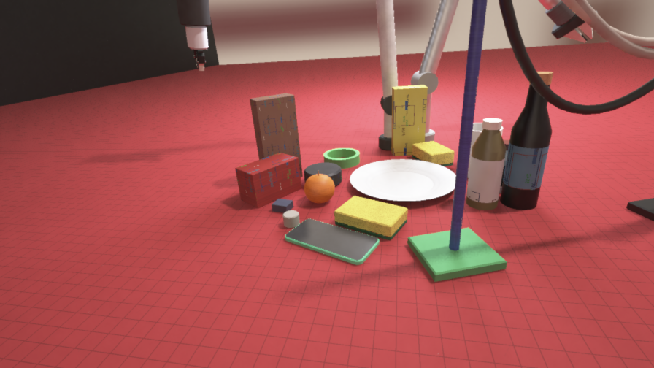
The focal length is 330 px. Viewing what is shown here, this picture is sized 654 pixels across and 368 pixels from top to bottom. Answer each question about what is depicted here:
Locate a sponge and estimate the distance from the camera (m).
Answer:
(433, 153), 0.790 m

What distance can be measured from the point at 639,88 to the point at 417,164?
0.416m

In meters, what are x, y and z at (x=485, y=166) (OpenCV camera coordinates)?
(0.273, -0.029, 0.574)

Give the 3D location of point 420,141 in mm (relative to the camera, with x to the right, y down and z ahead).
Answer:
(246, -112, 878)

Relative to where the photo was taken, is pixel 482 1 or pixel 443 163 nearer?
pixel 482 1

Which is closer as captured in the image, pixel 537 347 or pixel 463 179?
pixel 537 347

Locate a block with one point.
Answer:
(282, 205)

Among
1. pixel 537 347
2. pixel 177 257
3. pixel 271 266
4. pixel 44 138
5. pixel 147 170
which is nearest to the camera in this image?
pixel 537 347

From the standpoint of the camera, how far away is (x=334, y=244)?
0.522 meters

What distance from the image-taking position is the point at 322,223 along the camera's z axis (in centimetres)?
58.6

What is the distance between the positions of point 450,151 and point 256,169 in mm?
457

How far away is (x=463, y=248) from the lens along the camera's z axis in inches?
18.92

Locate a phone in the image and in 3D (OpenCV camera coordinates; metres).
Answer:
[333, 241], at (0.010, 0.091, 0.532)

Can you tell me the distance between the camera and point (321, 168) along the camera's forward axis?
0.754 metres

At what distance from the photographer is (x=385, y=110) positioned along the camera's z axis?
2.940 ft

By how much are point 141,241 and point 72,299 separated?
5.54 inches

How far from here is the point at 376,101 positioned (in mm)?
1617

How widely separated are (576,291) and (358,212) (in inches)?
12.30

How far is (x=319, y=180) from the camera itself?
0.645 meters

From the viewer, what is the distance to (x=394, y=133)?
34.40 inches
